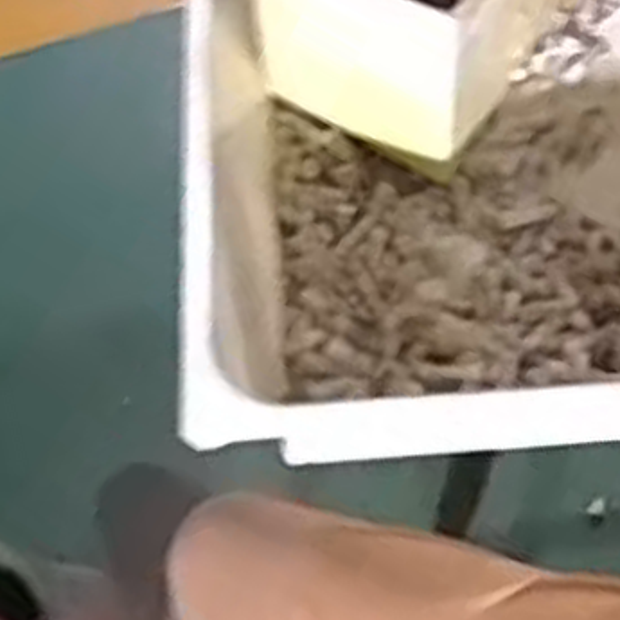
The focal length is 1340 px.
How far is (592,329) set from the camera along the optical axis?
0.573m

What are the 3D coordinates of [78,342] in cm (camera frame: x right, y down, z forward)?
(-22.8, 3.0, 135.7)

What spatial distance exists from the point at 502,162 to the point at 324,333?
11.7 centimetres

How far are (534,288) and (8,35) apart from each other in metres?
0.970

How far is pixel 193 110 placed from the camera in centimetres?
51.7

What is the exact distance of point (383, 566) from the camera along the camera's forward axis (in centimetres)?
61.2

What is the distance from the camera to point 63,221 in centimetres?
137.5

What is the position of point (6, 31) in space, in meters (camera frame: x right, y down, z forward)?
(-0.320, -0.294, 1.415)

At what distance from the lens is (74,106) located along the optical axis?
1380mm

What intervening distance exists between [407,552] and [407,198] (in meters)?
0.162

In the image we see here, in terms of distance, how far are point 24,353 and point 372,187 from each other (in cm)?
79.3

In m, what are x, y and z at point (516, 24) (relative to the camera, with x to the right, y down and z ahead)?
(0.100, -0.138, 0.631)

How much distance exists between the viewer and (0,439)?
1313 mm

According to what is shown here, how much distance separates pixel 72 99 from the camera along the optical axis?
4.527ft

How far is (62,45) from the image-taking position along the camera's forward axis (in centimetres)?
138.3

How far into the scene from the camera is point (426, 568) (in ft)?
2.025
